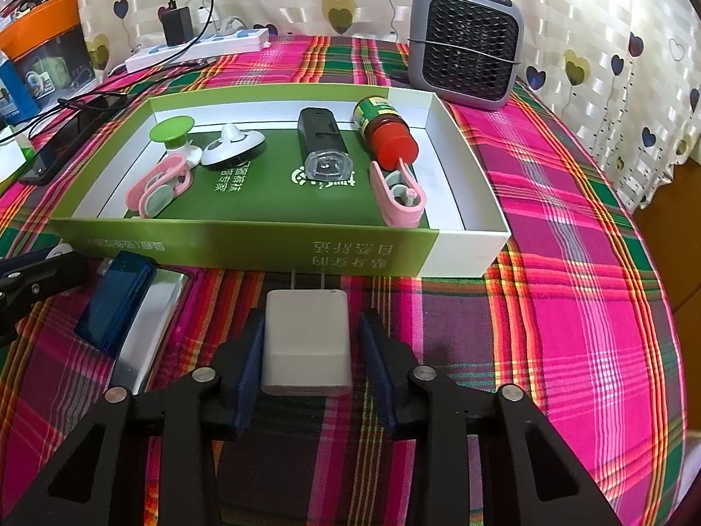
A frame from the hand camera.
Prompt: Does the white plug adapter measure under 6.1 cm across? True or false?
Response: True

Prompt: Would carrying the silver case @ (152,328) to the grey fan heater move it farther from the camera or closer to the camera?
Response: Farther

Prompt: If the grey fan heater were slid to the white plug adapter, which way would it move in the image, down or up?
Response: Down

